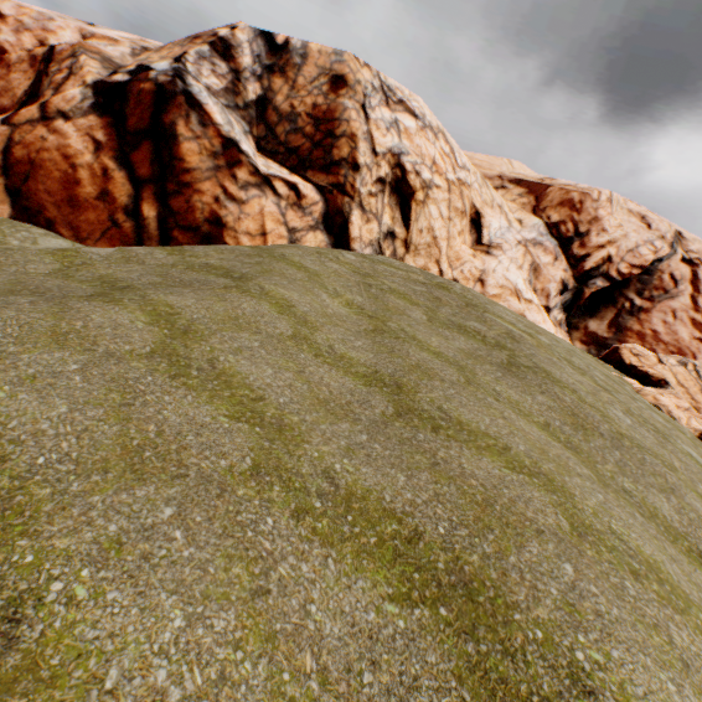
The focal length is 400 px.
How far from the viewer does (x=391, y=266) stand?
19575 mm

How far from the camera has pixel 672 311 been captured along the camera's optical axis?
34.6m

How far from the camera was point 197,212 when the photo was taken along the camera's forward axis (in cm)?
1876

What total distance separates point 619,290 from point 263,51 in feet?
111

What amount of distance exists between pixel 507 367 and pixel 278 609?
32.4 feet

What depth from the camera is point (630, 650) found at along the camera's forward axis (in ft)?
11.7

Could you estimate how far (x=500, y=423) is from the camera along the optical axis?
769 cm

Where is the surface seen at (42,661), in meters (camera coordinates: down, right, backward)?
(1.90, -1.88, -2.47)

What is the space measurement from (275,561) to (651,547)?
571cm

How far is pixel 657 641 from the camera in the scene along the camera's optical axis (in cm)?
391

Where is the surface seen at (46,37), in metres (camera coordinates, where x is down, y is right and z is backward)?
(-16.40, -15.90, -21.27)

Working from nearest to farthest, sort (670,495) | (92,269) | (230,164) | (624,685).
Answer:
(624,685) < (670,495) < (92,269) < (230,164)

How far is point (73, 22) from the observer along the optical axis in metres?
21.8

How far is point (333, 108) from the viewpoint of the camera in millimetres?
20992

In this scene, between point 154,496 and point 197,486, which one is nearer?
point 154,496

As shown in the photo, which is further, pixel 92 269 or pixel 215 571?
pixel 92 269

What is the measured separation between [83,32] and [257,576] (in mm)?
29452

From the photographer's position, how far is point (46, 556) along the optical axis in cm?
307

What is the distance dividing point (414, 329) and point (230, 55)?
1907cm

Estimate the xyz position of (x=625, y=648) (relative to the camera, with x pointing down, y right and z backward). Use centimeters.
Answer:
(272, 252, -356)

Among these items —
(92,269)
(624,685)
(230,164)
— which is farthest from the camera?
(230,164)

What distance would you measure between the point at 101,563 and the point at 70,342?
420cm

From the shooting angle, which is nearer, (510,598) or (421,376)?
(510,598)
